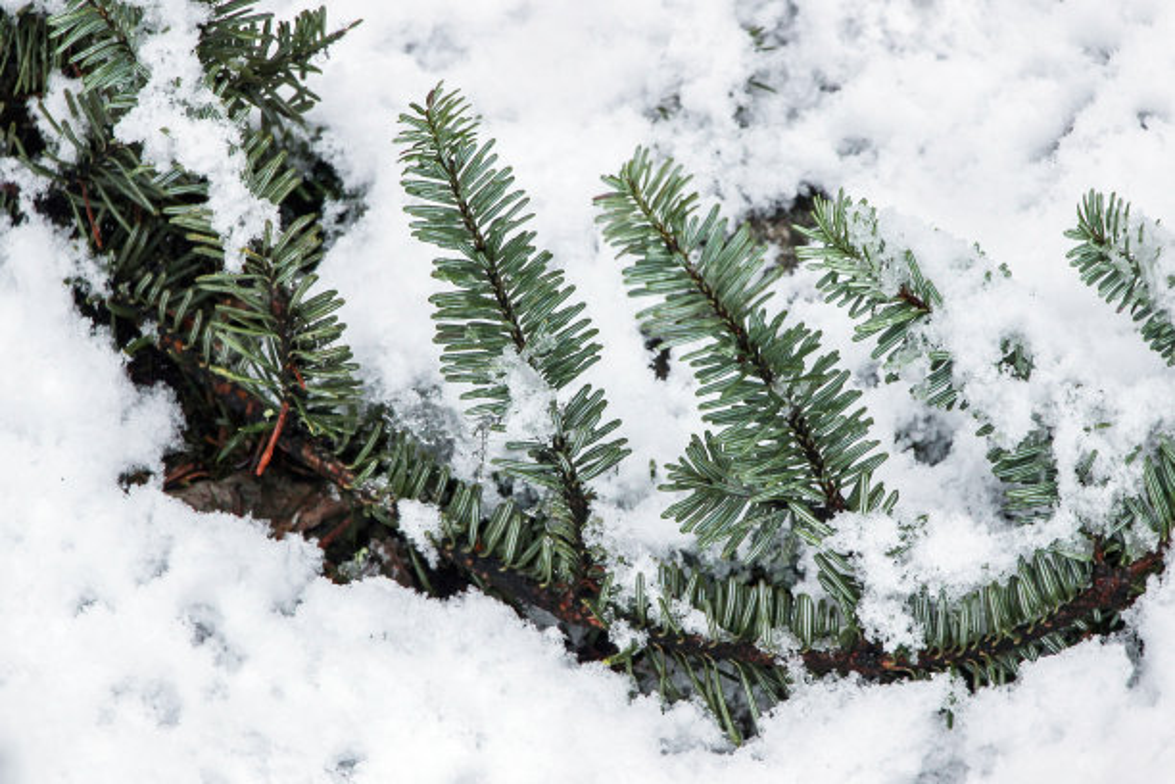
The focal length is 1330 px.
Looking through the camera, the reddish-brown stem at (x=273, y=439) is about 46.6 centimeters away.
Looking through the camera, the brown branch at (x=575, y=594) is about 45.7 centimeters away.
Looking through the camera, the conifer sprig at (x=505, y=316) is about 42.5 centimeters away.
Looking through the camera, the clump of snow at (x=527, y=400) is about 43.0 centimeters away.
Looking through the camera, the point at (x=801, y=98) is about 54.4 centimeters away.
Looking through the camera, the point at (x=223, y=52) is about 45.1 centimeters away.
